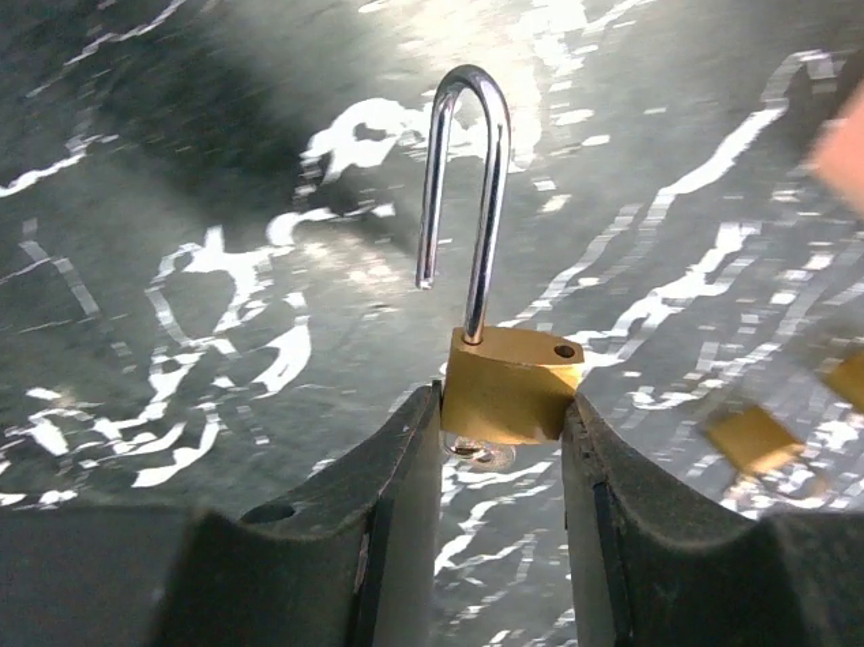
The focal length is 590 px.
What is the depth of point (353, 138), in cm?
15.8
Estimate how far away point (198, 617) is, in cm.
3.5
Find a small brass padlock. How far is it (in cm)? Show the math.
Pixel: (757, 443)
Opposite edges: (753, 478), (793, 435)
Span in pixels = √((793 − 753)² + (478 − 435)²) = 59 px
Physical span ≈ 3.1 cm
Distance from the camera = focal length × physical span / span in pixels = 590 × 3.1 / 59 = 31.0 cm
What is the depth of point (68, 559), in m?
0.032
